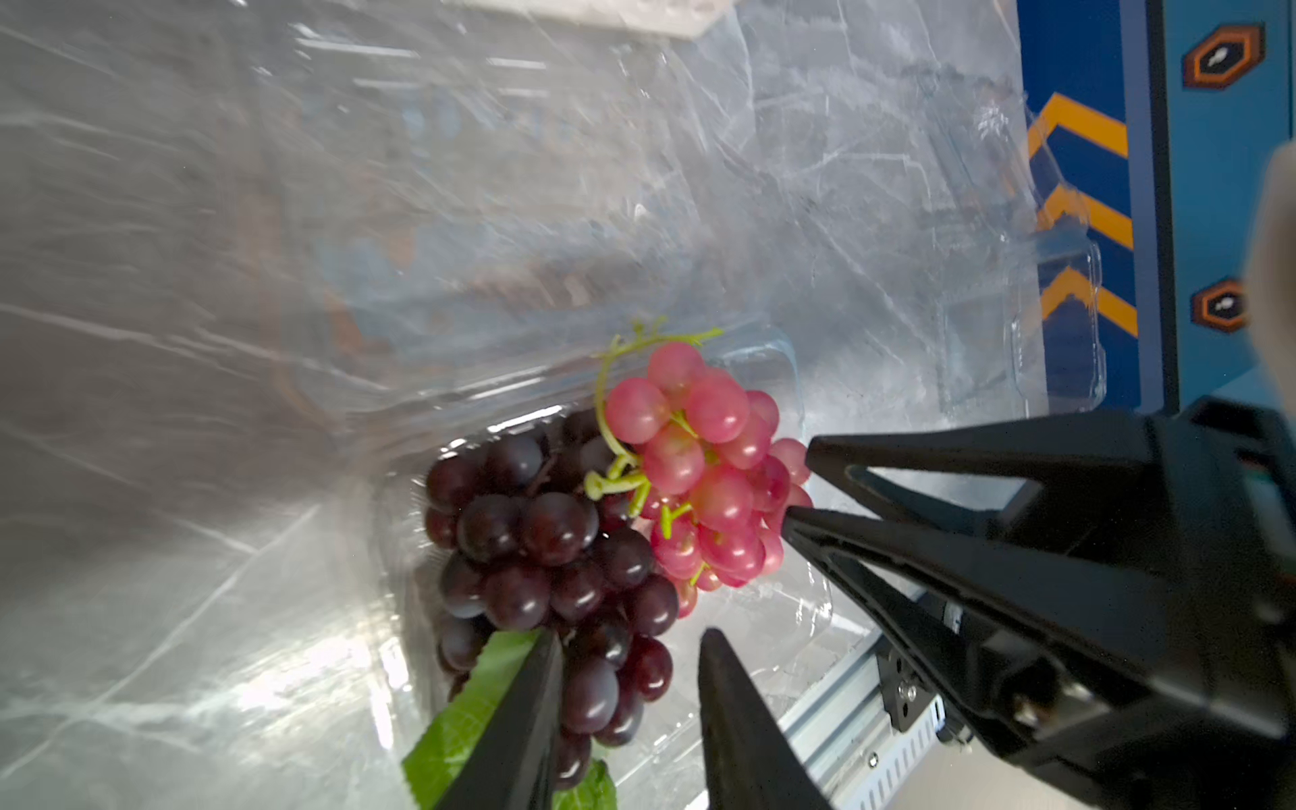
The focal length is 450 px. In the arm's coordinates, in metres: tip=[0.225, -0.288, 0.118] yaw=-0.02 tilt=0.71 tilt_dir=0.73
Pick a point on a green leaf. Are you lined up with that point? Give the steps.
Green leaf: pixel (439, 757)
Going straight down, the gripper lands at: (556, 585)
Gap right in the picture ≈ -0.031 m
Gap up in the picture ≈ -0.037 m
Picture right, in the arm's axes = (cos(yaw), sin(yaw)) = (cos(-0.02), sin(-0.02)) = (1.000, -0.020)
Picture up, in the arm's axes = (-sin(yaw), cos(yaw)) = (0.020, 1.000)
Move = gap right * picture right + gap up * picture up = -0.031 * (1.000, -0.020) + (-0.037) * (0.020, 1.000) = (-0.032, -0.036) m
Goal = tip + move = (0.225, -0.288) + (-0.032, -0.036) = (0.193, -0.324) m
Distance to move = sqrt((-0.032)^2 + (-0.036)^2) = 0.048 m
Lined up (within 0.02 m)? 0.048 >= 0.02, so no
